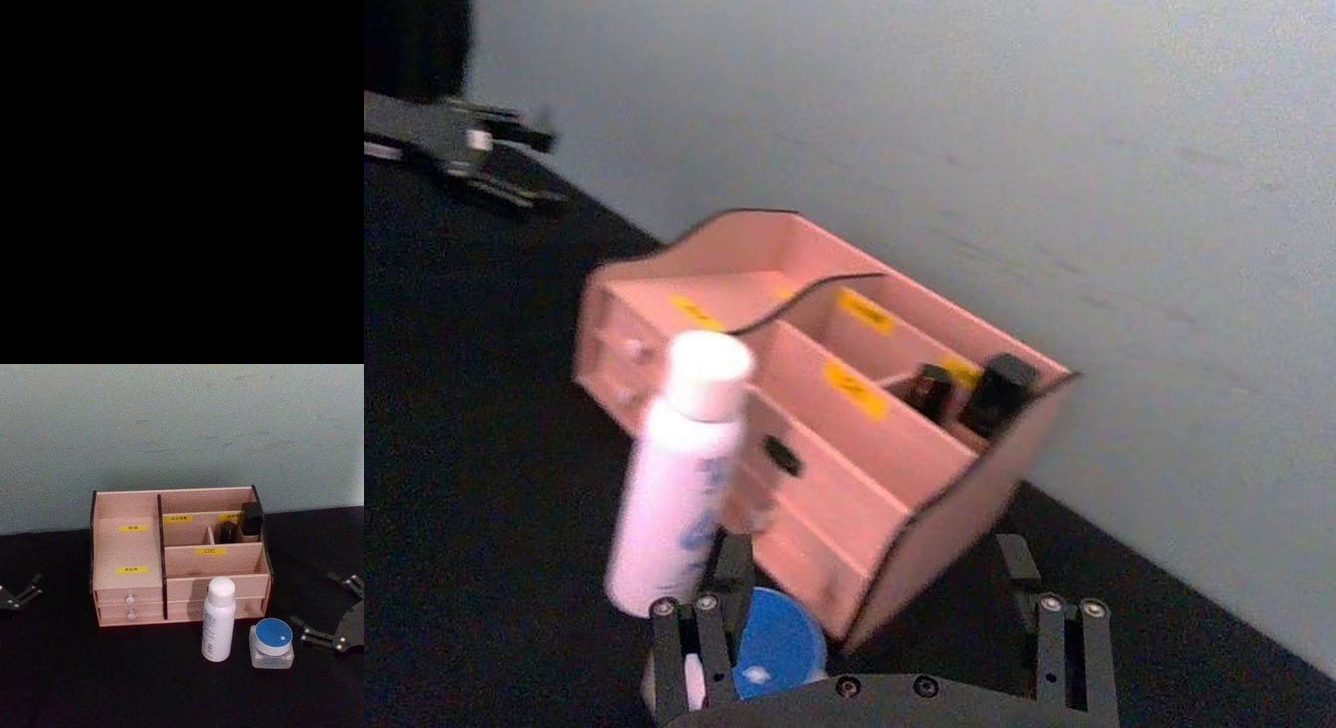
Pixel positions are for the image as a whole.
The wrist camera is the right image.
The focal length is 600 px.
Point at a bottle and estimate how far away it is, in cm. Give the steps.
Position in the image: (676, 486)
Edge pixels: (630, 461), (729, 488)
Size in pixels = sqrt((729 - 630)^2 + (488 - 461)^2) = 103 px
Physical size ≈ 4.5 cm
Depth = focal length * physical size / size in pixels = 600 * 4.5 / 103 = 26.2 cm
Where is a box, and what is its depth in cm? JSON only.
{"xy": [821, 457], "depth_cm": 31.3}
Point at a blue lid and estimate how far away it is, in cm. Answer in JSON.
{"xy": [772, 654], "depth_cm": 24.1}
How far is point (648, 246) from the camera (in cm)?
72.2
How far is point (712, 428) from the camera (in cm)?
24.9
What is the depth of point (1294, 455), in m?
0.42
